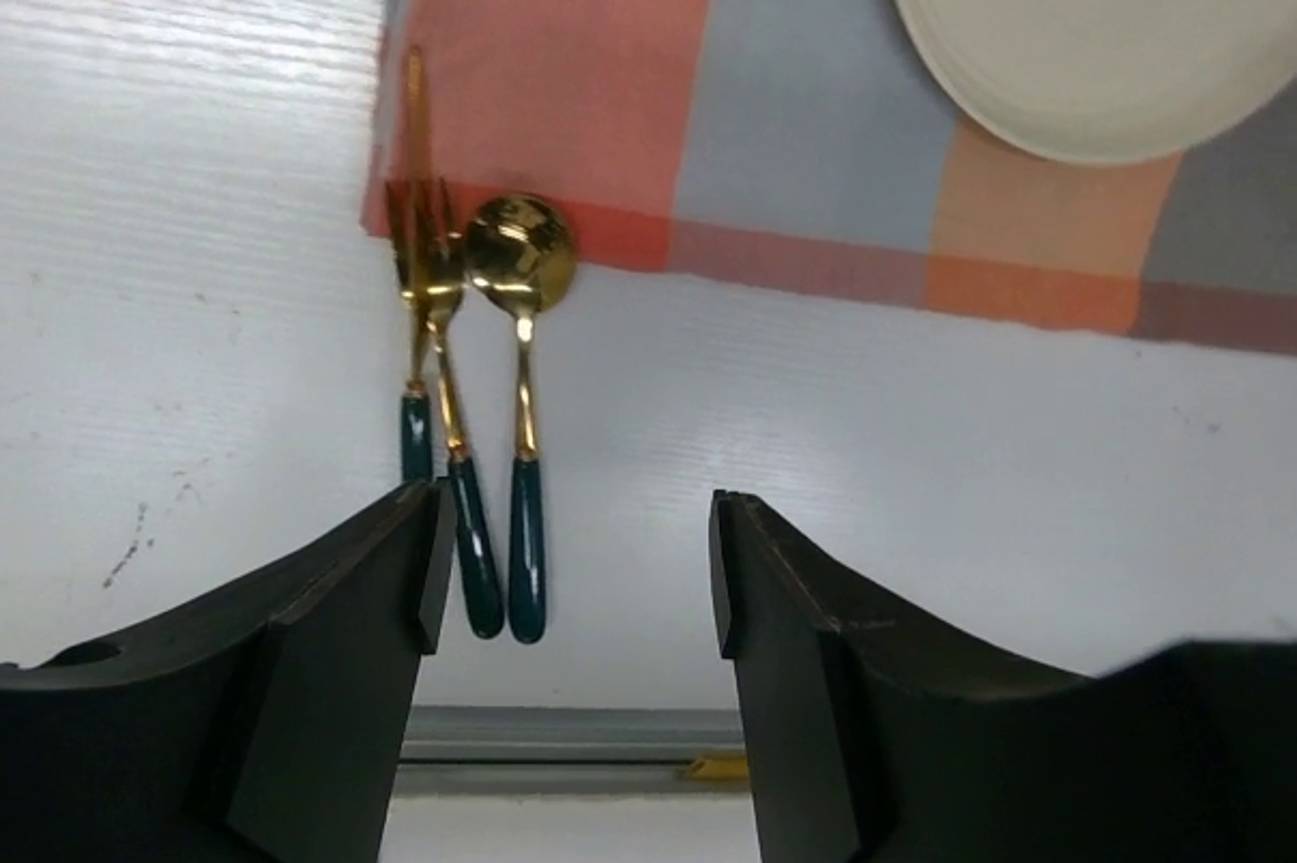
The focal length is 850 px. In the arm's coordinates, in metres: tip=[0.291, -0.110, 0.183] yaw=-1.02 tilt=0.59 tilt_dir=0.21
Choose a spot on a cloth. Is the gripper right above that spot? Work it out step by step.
Cloth: pixel (679, 63)
Spot straight below the gripper: (496, 308)
Error right in the picture ≈ 0.064 m
Error up in the picture ≈ 0.084 m
Picture right, in the arm's axes = (cos(yaw), sin(yaw)) = (cos(-1.02), sin(-1.02)) = (0.523, -0.852)
Picture up, in the arm's axes = (-sin(yaw), cos(yaw)) = (0.852, 0.523)
Move = error right × picture right + error up × picture up = 0.064 × (0.523, -0.852) + 0.084 × (0.852, 0.523) = (0.105, -0.011) m
New position = tip + move = (0.291, -0.110) + (0.105, -0.011) = (0.396, -0.121) m
Distance to move = √(0.105² + (-0.011)²) = 0.106 m
Lined up (within 0.02 m)? 0.106 ≥ 0.02, so no
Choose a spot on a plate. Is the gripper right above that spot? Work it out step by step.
Plate: pixel (1104, 28)
Spot straight below the gripper: (496, 308)
Error right in the picture ≈ 0.224 m
Error up in the picture ≈ 0.099 m
Picture right, in the arm's axes = (cos(yaw), sin(yaw)) = (cos(-1.02), sin(-1.02)) = (0.523, -0.852)
Picture up, in the arm's axes = (-sin(yaw), cos(yaw)) = (0.852, 0.523)
Move = error right × picture right + error up × picture up = 0.224 × (0.523, -0.852) + 0.099 × (0.852, 0.523) = (0.202, -0.139) m
New position = tip + move = (0.291, -0.110) + (0.202, -0.139) = (0.493, -0.249) m
Distance to move = √(0.202² + (-0.139)²) = 0.245 m
Lined up (within 0.02 m)? 0.245 ≥ 0.02, so no
